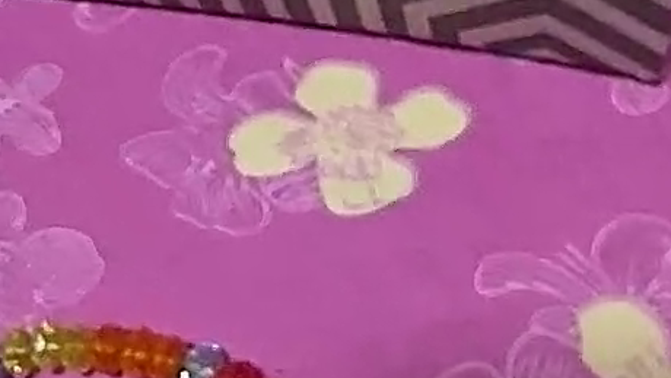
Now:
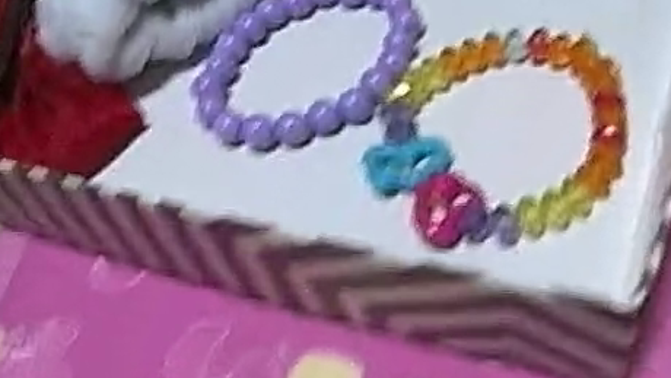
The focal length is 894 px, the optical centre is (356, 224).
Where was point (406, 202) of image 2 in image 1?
out of view
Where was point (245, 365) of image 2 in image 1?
[248, 84]
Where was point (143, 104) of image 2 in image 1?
out of view
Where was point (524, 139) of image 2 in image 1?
out of view
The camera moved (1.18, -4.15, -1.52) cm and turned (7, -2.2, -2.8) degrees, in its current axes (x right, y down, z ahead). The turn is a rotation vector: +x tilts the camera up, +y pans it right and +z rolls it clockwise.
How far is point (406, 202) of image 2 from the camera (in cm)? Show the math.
In image 1: out of view, so can't triangulate
Depth ≈ 22.8 cm
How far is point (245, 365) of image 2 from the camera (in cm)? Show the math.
In image 1: (248, 84)
Lens distortion: small
Without the rotation = (248, 84) rotated by (-7, 2.2, 2.8) degrees = (288, 190)
Parallax in y = 190 - 365 = -175 px
Pixels from centre = 190 - 224 = -34 px
Depth = (focal length × move down - pixels from centre × move ahead) / parallax = (894 × (-4.15) - (-34) × (-1.52)) / (-175) = (-3710.1 - 51.68) / (-175) = -3761.78 / (-175) = 21.5 cm
